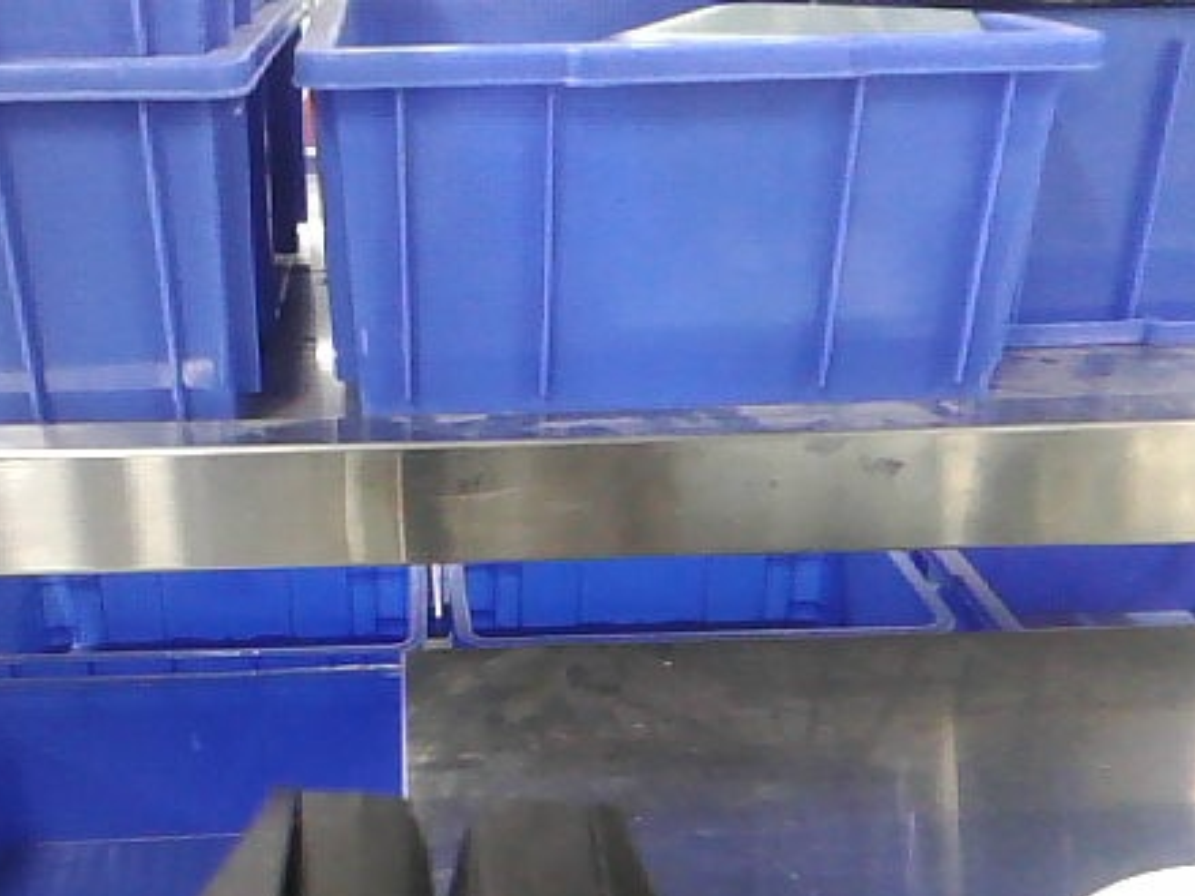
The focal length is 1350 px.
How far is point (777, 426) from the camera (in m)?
0.603
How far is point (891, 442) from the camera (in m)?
0.593
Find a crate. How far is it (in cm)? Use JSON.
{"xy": [717, 219], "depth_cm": 61.2}
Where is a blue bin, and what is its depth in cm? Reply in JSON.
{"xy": [257, 619], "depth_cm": 143.0}
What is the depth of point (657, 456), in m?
0.595
